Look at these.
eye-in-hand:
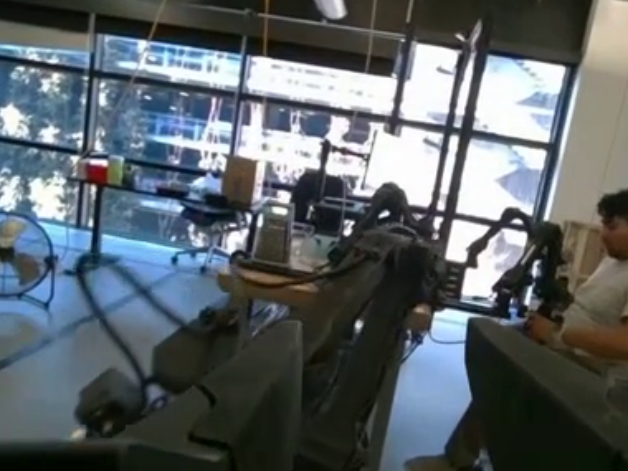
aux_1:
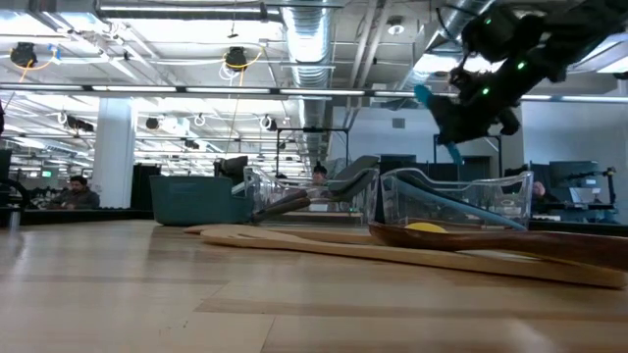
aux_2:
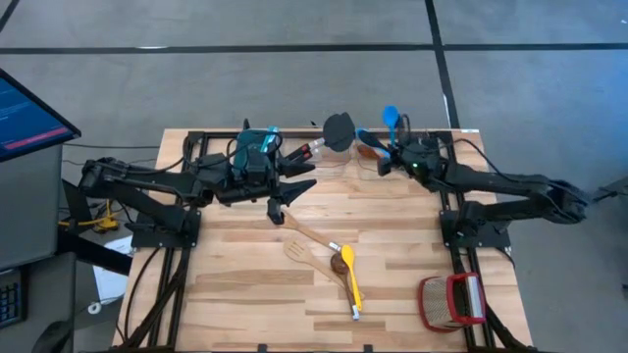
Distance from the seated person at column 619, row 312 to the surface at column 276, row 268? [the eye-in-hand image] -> 1.15 m
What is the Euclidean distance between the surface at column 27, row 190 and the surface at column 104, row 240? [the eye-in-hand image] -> 0.87 m
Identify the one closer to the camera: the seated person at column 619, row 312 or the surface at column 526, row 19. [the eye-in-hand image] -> The seated person at column 619, row 312
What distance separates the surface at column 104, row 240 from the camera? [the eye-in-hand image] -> 4.73 m
